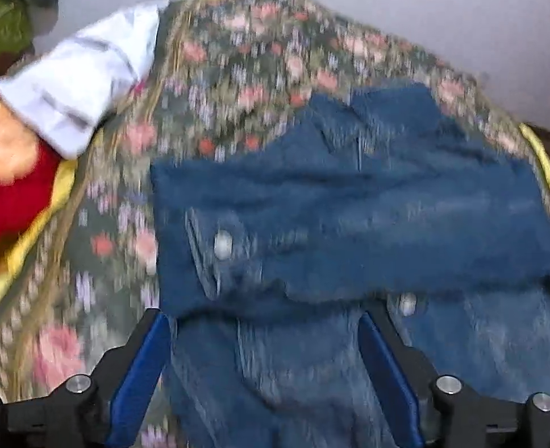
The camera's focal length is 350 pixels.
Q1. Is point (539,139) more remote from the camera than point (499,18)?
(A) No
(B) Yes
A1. (B)

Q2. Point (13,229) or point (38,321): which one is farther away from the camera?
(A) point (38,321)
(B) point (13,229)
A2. (B)

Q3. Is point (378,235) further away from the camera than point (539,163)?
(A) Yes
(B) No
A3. (B)

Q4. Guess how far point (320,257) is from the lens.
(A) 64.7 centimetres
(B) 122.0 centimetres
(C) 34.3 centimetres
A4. (C)

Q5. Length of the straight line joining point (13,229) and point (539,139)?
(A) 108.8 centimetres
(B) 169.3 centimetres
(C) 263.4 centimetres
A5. (C)

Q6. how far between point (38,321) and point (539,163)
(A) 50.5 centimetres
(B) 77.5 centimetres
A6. (B)

